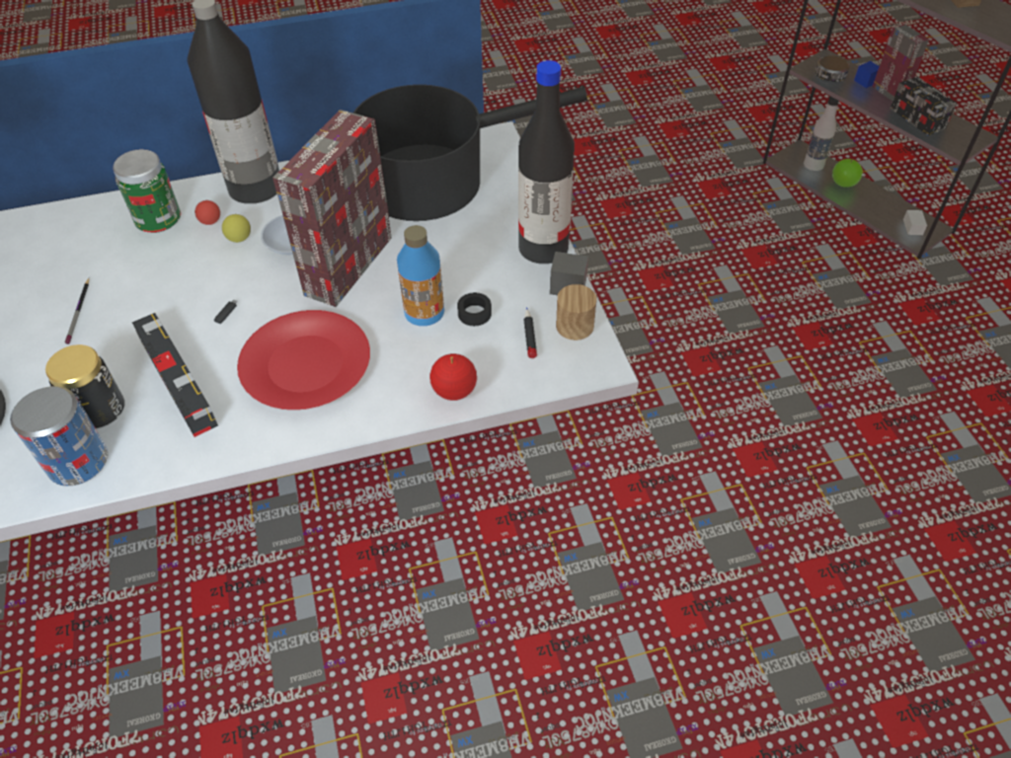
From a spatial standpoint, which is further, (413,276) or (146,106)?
(146,106)

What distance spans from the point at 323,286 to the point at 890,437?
1457 mm

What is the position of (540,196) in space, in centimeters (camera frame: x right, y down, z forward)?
(4.8, -25.1, 124.3)

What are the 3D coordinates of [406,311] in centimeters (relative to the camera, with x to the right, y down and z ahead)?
(-13.8, -9.4, 125.5)

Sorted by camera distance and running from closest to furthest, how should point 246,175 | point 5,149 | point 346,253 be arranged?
1. point 346,253
2. point 246,175
3. point 5,149

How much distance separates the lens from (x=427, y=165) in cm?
132.1

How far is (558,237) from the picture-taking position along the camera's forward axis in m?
1.30

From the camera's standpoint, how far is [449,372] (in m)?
1.14

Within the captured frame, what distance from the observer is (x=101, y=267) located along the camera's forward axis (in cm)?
134.4

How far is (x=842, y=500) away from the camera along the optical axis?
78.87 inches

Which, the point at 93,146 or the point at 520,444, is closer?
the point at 93,146

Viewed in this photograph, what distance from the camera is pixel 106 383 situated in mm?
1119

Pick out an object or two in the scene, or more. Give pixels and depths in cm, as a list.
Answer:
- plate (303, 359): 122.0 cm

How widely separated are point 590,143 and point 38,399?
6.932ft

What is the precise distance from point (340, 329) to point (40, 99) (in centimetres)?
78.4

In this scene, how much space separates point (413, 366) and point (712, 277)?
1.44 m

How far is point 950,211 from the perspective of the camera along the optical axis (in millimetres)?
2617

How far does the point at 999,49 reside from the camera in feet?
10.36
